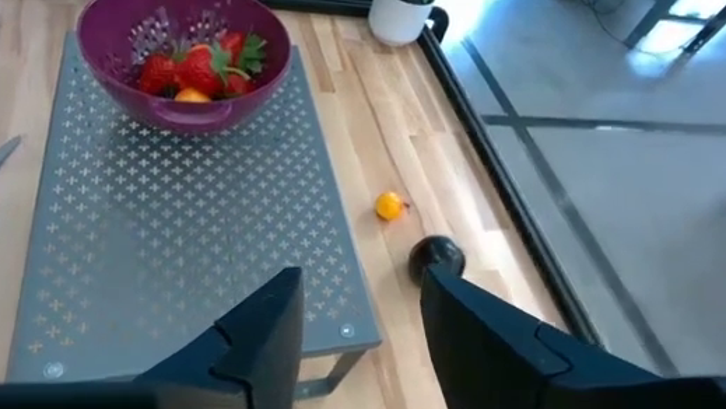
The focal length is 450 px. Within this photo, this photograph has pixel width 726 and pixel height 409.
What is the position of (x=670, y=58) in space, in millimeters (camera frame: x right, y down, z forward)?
(2015, -958, 3147)

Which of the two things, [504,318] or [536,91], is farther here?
[536,91]

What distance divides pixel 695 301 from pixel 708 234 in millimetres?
440

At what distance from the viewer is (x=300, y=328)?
100 mm

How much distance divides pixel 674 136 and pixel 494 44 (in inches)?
42.68

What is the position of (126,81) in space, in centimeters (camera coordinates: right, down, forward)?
(-18.5, -9.6, 34.4)

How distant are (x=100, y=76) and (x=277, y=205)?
14.8 centimetres

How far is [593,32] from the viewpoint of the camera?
10.092 ft

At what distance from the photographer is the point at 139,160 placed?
1.102ft

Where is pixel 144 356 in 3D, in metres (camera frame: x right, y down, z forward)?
(-0.127, 0.089, 0.255)

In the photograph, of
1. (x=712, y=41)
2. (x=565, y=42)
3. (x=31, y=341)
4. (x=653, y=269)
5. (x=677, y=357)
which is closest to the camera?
(x=31, y=341)

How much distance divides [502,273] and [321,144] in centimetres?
28.5

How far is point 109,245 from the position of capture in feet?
0.95

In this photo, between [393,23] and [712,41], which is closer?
[393,23]

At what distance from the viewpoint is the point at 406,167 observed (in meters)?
0.61

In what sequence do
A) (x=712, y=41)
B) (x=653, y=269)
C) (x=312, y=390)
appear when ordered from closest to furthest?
(x=312, y=390) < (x=653, y=269) < (x=712, y=41)

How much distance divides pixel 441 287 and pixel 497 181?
570 millimetres

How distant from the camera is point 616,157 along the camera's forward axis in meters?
2.32

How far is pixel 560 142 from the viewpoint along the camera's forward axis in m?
2.27

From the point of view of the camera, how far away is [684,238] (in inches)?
82.20

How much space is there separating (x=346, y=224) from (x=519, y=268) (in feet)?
0.97

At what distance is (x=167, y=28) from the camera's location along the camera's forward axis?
371 millimetres

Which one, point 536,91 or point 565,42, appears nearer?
point 536,91
